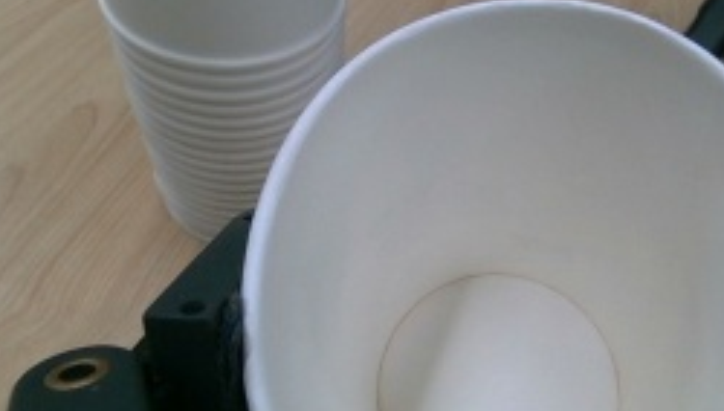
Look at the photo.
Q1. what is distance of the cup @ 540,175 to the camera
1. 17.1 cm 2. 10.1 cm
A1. 2

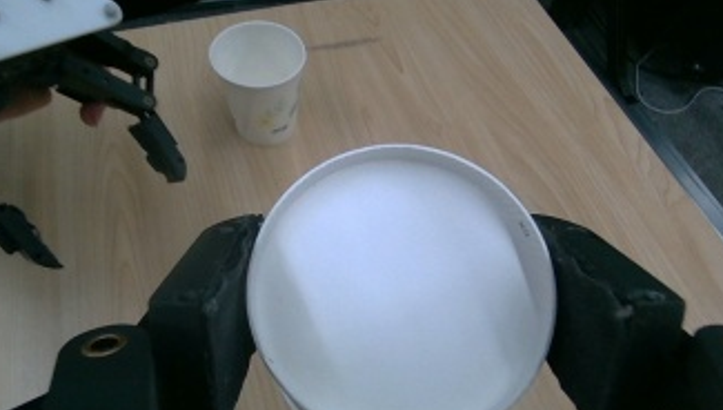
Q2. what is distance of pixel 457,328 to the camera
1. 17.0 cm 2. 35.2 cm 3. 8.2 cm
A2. 3

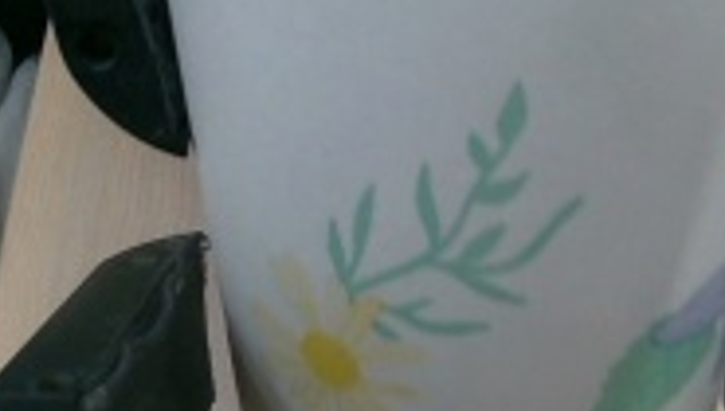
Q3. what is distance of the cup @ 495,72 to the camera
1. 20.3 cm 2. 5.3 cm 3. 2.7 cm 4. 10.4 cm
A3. 2

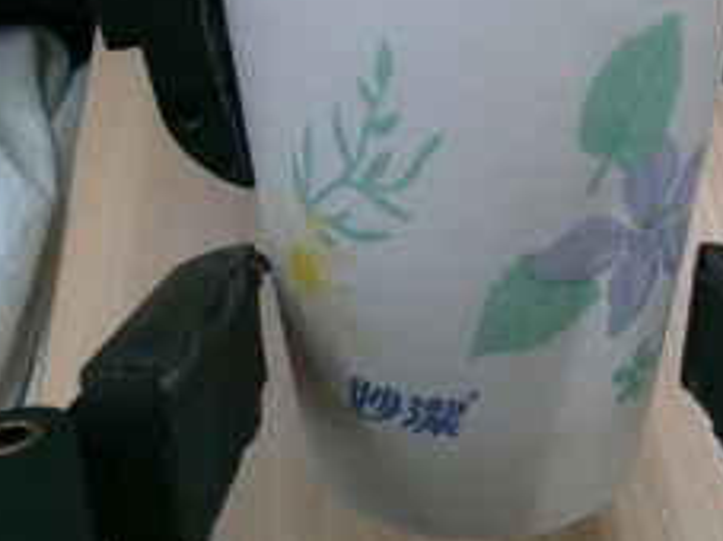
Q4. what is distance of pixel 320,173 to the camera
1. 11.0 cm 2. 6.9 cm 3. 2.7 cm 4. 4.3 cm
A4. 2

